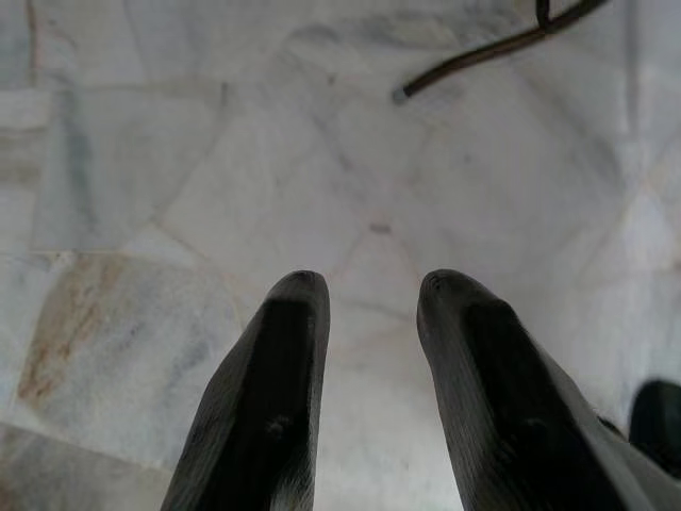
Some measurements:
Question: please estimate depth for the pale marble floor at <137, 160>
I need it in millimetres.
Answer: around 828 mm

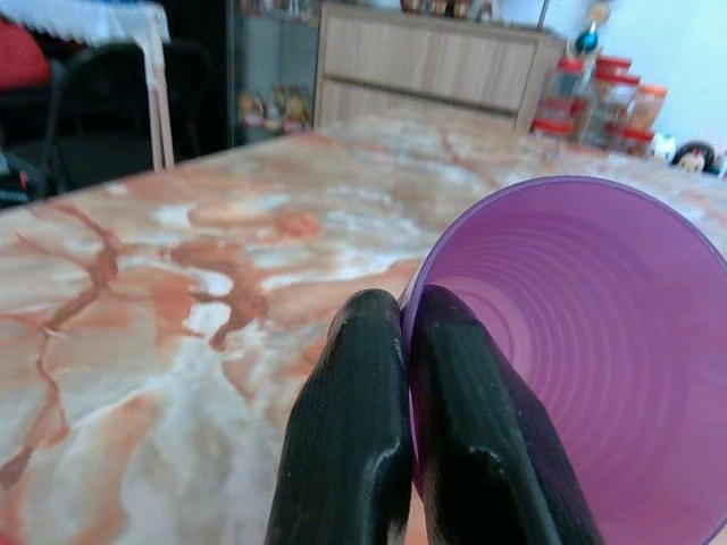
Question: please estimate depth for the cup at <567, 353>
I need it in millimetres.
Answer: around 142 mm

